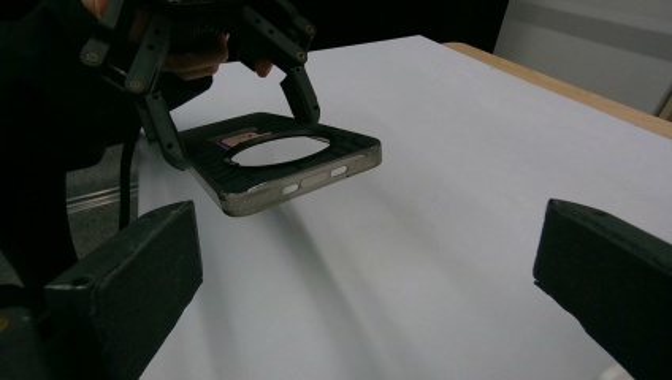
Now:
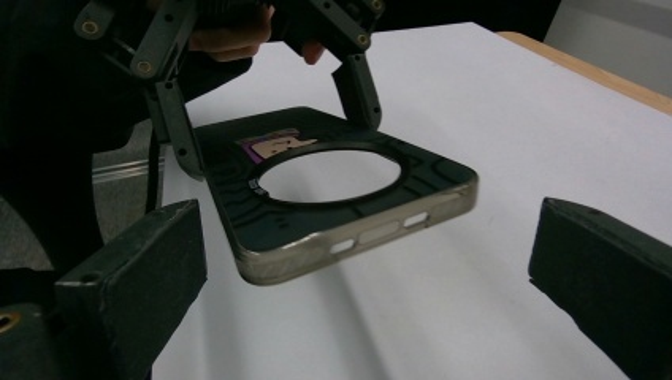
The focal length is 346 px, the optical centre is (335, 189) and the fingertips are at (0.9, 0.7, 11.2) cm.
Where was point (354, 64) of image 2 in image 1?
[295, 74]
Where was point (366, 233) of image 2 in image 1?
[306, 180]
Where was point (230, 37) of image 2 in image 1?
[194, 59]
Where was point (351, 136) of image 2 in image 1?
[297, 128]
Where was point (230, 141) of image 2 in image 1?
[203, 140]
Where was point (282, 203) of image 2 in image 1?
[249, 168]
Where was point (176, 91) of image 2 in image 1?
[161, 100]
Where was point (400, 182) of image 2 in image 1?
[328, 149]
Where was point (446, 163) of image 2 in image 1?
[360, 138]
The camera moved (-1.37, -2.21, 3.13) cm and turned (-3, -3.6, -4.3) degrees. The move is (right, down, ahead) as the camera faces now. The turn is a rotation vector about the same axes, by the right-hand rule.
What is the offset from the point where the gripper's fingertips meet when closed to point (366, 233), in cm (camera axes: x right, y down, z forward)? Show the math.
In image 1: (306, 180)
Lens distortion: small
With the camera's turn undone = (306, 180) rotated by (3, 3.6, 4.3) degrees = (329, 161)
Parallax in y = 161 - 233 = -72 px
Pixels from centre = 161 - 189 = -28 px
Depth = (focal length × move down - pixels from centre × move ahead) / parallax = (346 × (-2.21) - (-28) × 3.13) / (-72) = (-764.66 - (-87.64)) / (-72) = -677.02 / (-72) = 9.4 cm
Right of the camera = (x - centre x) × depth / focal length = (366 - 335) × 9.4 / 346 = 0.8 cm
Down from the camera = (y - centre y) × depth / focal length = (233 - 189) × 9.4 / 346 = 1.2 cm
From the fingertips = (right, down, depth) - fingertips = (0.8, 1.2, 9.4) - (0.9, 0.7, 11.2) = (-0.1, 0.5, -1.8) cm
Would closing now pinch that exact spot? yes
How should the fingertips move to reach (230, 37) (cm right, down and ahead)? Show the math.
In image 1: (194, 59)
Lens distortion: small
With the camera's turn undone = (194, 59) rotated by (3, 3.6, 4.3) degrees = (227, 32)
Parallax in y = 32 - 37 = -5 px, too small to triangulate
Depth by eye ≈ 19.7 cm
Right of the camera = (x - centre x) × depth / focal length = (230 - 335) × 19.7 / 346 = -6.0 cm
Down from the camera = (y - centre y) × depth / focal length = (37 - 189) × 19.7 / 346 = -8.7 cm
From the fingertips = (right, down, depth) - fingertips = (-6.0, -8.7, 19.7) - (0.9, 0.7, 11.2) = (-6.9, -9.4, 8.5) cm
Would closing now pinch that exact spot? no
